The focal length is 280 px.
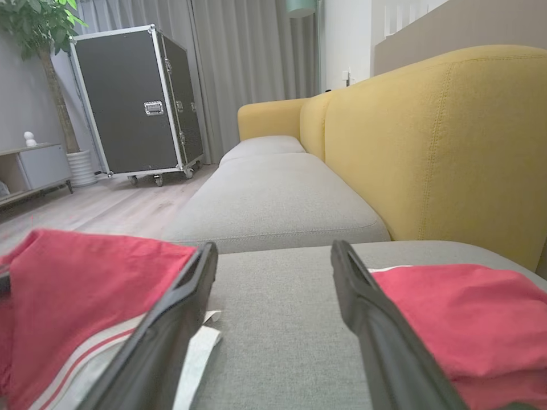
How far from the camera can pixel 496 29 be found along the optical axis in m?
0.760

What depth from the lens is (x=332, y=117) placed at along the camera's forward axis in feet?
4.650

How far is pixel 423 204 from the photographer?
1.933ft

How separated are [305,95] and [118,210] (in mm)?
2597

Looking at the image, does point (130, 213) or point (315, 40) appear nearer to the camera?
point (130, 213)

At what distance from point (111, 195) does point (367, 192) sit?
249.1cm

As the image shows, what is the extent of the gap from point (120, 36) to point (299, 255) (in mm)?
2701

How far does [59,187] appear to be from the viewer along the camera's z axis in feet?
9.820

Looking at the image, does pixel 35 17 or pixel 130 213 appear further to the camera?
pixel 35 17

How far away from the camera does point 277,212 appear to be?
27.28 inches

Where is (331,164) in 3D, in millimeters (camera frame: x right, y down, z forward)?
(291, -199, 1423)

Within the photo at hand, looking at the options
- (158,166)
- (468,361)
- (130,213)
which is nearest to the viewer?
(468,361)

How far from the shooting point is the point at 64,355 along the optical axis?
220mm

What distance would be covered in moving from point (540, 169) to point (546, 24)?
1.125 ft

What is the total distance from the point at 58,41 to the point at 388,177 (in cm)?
339.8

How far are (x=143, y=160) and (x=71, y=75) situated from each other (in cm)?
169.1

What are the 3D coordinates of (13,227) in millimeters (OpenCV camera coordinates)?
(-1879, 159, 1942)

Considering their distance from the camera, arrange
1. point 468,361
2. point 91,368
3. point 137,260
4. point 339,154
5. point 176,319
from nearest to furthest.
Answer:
point 176,319 < point 468,361 < point 91,368 < point 137,260 < point 339,154

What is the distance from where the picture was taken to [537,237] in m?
0.588

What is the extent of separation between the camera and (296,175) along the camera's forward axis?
3.350 ft

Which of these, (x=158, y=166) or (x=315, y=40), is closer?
(x=158, y=166)

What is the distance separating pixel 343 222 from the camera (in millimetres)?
651

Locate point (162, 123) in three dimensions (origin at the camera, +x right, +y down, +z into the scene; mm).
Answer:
(-991, -728, 2553)
